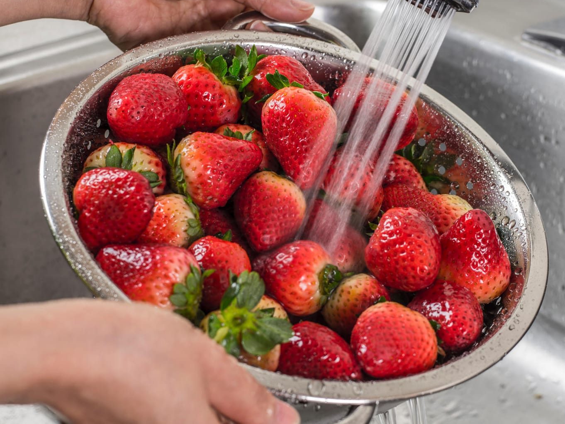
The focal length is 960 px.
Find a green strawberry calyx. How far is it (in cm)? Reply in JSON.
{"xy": [247, 319], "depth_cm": 42.0}
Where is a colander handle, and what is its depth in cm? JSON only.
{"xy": [295, 28], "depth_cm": 61.9}
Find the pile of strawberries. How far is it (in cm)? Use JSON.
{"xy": [257, 215], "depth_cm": 48.1}
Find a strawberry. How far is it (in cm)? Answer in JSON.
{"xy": [154, 275], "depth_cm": 42.7}
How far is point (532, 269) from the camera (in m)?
0.48
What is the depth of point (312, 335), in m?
0.43
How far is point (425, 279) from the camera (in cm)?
46.4
